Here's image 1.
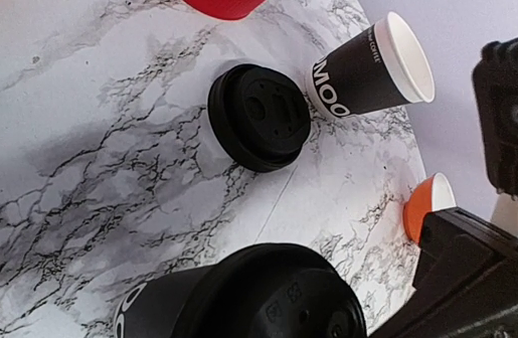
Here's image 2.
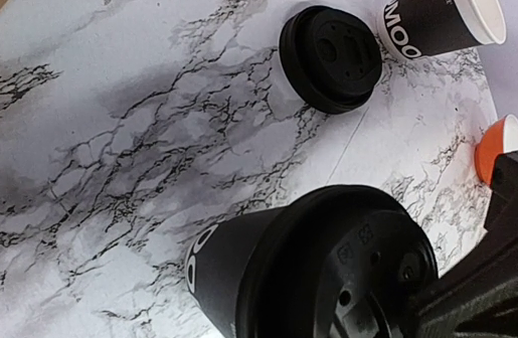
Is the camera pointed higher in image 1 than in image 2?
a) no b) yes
b
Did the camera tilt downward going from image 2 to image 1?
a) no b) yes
a
